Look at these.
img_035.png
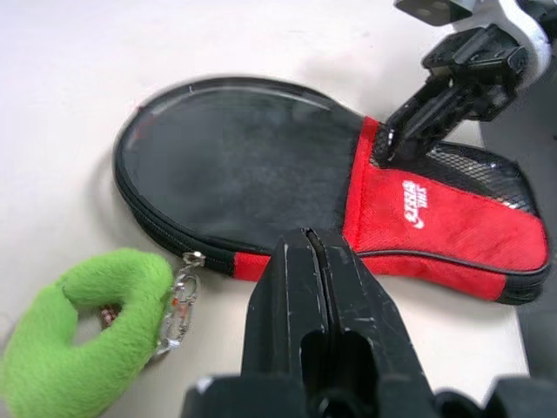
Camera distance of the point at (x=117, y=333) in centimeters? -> ~13.5 centimetres
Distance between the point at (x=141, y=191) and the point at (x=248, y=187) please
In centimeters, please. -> ~6.0 centimetres
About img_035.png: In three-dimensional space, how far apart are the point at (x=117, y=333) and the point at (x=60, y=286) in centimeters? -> ~4.0 centimetres
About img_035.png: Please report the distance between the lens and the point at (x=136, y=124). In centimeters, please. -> ~22.5 centimetres
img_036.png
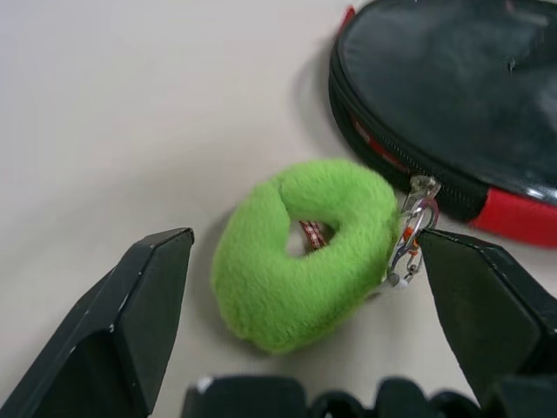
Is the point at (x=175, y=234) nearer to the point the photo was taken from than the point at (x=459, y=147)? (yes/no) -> yes
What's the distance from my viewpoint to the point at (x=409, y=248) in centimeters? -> ~11.6 centimetres
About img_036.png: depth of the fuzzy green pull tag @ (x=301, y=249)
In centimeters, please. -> ~13.8 centimetres
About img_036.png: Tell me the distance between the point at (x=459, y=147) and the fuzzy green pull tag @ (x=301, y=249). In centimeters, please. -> ~7.8 centimetres
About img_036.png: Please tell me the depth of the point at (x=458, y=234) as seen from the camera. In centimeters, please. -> ~9.1 centimetres
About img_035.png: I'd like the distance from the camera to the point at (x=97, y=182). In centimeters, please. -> ~21.9 centimetres
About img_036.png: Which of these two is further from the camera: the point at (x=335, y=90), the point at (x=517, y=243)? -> the point at (x=335, y=90)
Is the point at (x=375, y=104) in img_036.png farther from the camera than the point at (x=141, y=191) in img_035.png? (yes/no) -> no
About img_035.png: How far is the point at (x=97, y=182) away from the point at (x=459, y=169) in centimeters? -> ~24.0 centimetres
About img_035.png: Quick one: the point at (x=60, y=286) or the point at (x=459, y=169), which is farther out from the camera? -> the point at (x=459, y=169)
